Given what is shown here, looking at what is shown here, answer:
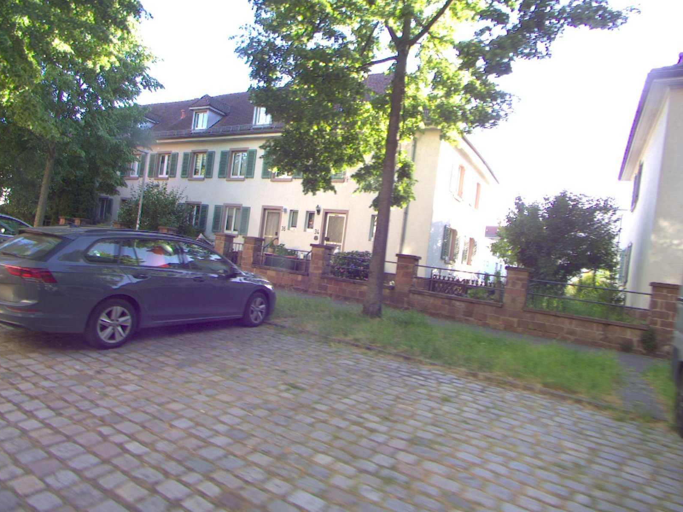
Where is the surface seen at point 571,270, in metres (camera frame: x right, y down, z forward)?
(6.96, 0.44, 12.95)

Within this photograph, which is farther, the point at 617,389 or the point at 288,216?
the point at 288,216

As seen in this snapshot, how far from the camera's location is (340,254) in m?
16.5

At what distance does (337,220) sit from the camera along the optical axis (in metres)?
18.1

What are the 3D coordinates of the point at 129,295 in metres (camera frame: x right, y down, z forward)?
(-2.83, 0.51, 5.53)

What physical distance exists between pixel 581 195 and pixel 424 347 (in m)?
9.91

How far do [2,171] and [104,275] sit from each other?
15557 mm

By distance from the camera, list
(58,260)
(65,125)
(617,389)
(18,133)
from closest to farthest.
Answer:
(58,260), (617,389), (65,125), (18,133)

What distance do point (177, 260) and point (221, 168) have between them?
16550 millimetres

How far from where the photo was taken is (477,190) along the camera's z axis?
21.8m

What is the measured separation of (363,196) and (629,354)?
1075cm

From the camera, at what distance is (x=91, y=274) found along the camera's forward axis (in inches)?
192

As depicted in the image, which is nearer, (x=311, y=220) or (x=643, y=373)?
(x=643, y=373)

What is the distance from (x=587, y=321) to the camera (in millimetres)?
9800

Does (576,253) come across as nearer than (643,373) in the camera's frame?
No

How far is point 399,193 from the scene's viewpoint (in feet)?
33.9

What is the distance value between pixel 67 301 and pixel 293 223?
1490 cm

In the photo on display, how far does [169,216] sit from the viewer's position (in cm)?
1889

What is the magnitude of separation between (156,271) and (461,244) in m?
16.2

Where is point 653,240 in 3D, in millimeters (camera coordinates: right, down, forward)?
(7651, -359, 10569)

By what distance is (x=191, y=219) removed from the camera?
24814 mm

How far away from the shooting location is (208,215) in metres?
21.9

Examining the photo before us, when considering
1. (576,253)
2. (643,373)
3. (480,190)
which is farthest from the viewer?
(480,190)
